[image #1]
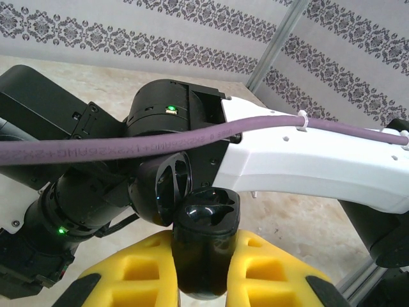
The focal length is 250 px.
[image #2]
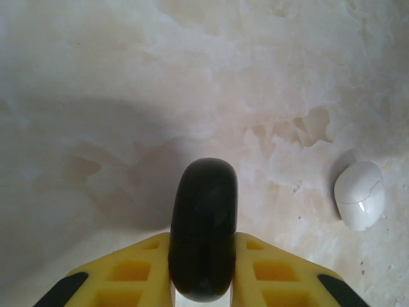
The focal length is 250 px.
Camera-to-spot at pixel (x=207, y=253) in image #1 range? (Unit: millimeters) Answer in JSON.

{"result_mm": 72}

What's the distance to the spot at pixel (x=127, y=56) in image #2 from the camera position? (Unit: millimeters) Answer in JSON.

{"result_mm": 109}

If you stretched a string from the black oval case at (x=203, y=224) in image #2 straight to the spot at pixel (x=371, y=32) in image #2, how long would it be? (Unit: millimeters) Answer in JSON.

{"result_mm": 239}

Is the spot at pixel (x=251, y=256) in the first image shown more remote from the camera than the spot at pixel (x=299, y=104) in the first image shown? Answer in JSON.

{"result": false}

